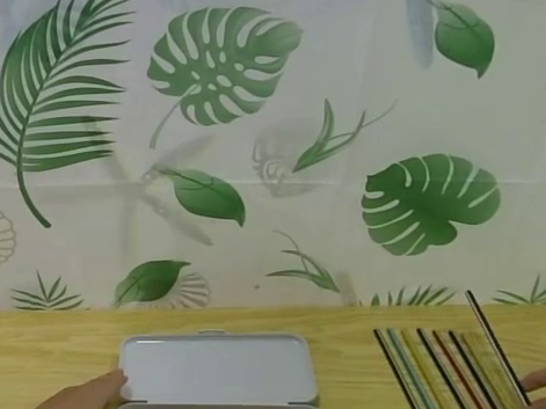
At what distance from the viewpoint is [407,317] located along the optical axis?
775 millimetres

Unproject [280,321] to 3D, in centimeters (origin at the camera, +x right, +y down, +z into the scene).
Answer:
(0.6, 15.5, 75.2)

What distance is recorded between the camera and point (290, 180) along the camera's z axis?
67.2cm

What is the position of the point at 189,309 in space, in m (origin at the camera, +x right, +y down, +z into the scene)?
(-0.106, 0.147, 0.766)

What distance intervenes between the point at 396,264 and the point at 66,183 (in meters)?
0.398

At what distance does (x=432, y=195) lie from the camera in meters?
0.704

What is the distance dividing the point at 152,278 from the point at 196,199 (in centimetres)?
13.8

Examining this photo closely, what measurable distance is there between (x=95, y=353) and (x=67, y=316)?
82 mm

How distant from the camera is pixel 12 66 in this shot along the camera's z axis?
1.798 ft

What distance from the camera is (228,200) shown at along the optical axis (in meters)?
0.678

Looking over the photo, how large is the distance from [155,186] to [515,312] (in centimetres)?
46.1

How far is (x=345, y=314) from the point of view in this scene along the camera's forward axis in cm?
77.4

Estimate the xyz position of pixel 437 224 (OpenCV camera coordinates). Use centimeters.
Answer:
(17.7, 2.3, 73.4)

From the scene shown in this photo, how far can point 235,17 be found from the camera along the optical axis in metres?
0.563

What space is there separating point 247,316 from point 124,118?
315mm

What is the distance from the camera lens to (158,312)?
0.756 metres

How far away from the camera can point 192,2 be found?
0.547 metres
